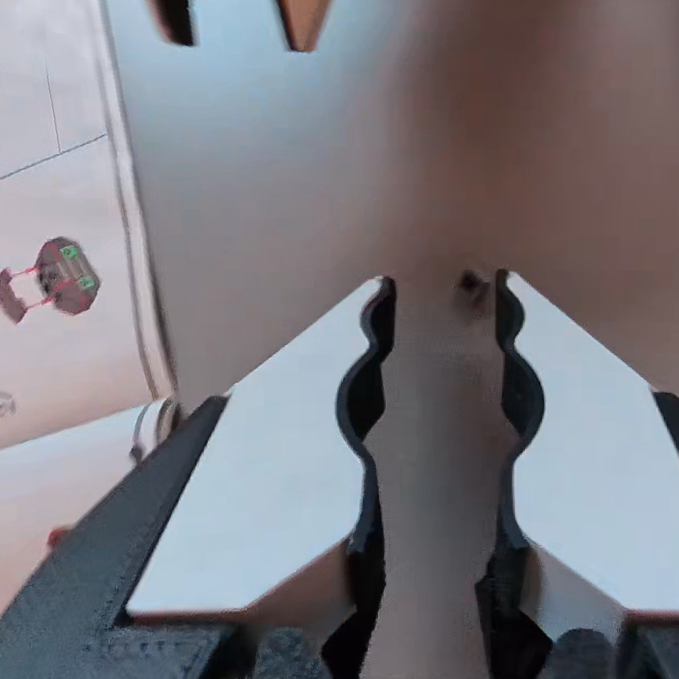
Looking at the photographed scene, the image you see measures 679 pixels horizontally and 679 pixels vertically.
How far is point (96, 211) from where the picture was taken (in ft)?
0.72

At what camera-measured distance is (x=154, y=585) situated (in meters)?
0.07

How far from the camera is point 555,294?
15.4cm

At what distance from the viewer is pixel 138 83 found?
0.22m

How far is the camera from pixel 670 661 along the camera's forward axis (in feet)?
0.17

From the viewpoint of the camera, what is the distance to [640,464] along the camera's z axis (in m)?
0.07

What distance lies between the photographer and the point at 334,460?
0.08 m

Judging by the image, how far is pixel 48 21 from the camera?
0.799ft
